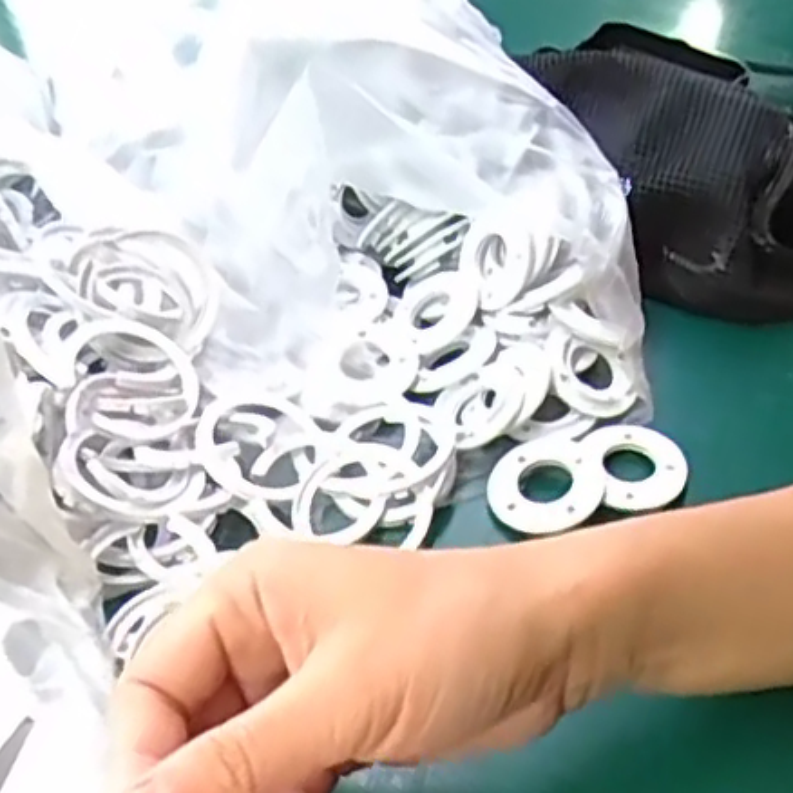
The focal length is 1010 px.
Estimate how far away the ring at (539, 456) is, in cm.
39.5
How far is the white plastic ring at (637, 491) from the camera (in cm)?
40.7
